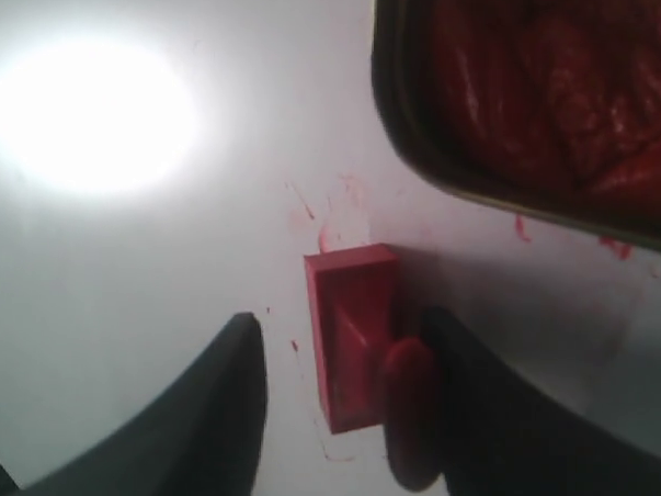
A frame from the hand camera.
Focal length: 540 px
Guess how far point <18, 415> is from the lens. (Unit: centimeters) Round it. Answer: 45 centimeters.
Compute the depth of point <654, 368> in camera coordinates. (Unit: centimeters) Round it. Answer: 10 centimeters.
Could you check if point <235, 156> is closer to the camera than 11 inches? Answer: Yes.
